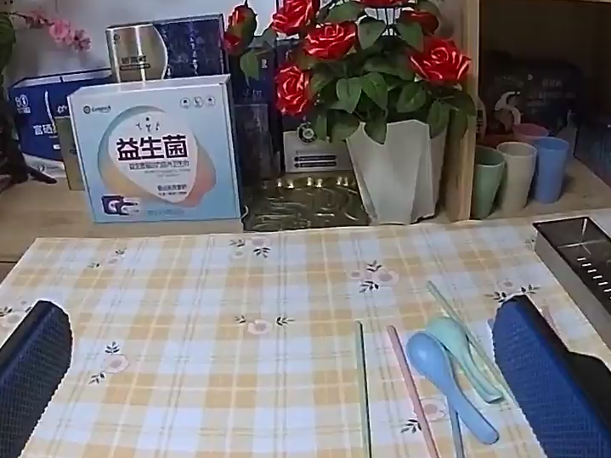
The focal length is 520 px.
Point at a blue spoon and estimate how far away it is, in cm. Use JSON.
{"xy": [426, 352], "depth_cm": 47.5}
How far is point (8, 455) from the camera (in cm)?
7.9
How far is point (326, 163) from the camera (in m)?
1.04
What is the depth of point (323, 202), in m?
0.92
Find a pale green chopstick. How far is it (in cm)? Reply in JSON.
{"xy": [355, 321], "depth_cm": 56.3}
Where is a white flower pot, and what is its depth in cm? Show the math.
Position in the image: (398, 172)
Opposite edges: (356, 178), (442, 167)
Size in the image = sqrt((442 - 356)^2 + (178 - 167)^2) = 87 px
Real size: about 13.3 cm
Distance from the camera = focal length * real size / size in the image = 520 * 13.3 / 87 = 79.5 cm
